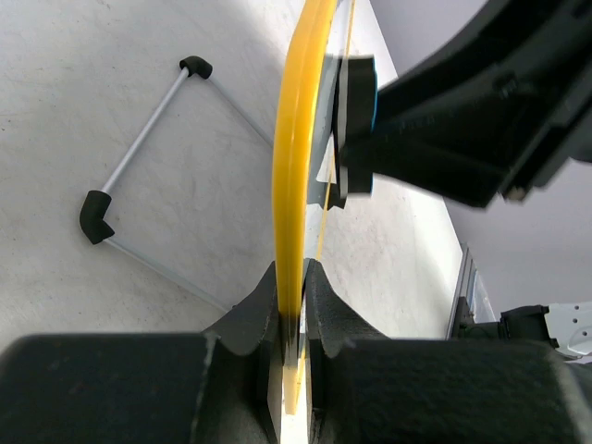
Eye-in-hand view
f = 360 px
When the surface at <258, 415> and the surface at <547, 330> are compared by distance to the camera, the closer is the surface at <258, 415>.
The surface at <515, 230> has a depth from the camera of 0.81 m.
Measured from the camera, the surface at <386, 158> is 0.18 m away.
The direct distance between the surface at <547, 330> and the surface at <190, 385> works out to 0.63 m.
